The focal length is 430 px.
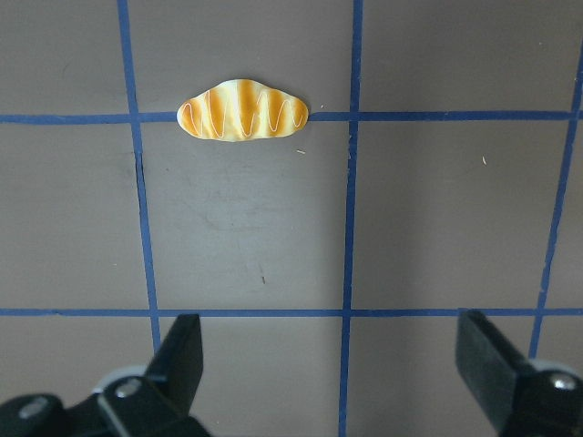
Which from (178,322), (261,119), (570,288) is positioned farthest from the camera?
(570,288)

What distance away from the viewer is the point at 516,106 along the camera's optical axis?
0.464m

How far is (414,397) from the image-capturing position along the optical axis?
0.571 metres

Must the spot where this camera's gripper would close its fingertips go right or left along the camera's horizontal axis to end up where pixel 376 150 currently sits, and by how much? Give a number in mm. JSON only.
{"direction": "right", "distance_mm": 76}

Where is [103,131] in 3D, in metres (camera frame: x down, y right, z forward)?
(-0.095, -0.217, 0.474)

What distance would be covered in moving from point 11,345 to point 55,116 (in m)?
0.310

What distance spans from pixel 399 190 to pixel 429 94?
110 mm

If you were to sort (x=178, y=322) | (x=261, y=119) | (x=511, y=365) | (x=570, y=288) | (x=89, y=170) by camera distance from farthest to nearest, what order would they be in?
(x=570, y=288) > (x=89, y=170) > (x=261, y=119) > (x=178, y=322) > (x=511, y=365)

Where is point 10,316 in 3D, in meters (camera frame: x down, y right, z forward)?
(0.127, -0.367, 0.540)

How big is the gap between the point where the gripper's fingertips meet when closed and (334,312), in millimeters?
388

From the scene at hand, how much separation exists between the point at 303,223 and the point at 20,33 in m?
0.364

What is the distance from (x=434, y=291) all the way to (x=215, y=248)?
275 millimetres

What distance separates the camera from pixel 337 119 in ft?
1.540

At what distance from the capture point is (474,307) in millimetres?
533

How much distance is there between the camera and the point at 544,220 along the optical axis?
1.643ft

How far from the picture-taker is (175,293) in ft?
1.740

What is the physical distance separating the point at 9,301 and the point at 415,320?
513 mm

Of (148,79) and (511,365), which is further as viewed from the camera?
(148,79)

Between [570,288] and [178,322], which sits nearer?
[178,322]

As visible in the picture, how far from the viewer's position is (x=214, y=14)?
44.0 centimetres

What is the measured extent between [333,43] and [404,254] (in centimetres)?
25.4

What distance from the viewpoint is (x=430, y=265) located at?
518 millimetres

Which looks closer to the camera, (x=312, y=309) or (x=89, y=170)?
(x=89, y=170)

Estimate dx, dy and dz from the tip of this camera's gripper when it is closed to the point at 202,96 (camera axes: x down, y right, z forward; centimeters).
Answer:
(-16.2, -11.1, 28.0)

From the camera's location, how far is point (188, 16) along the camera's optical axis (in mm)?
440

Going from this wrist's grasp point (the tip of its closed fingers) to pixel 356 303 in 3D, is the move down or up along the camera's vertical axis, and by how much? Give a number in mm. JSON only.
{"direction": "down", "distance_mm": 70}

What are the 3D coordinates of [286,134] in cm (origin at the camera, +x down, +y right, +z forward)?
(-8.8, -1.3, 45.1)
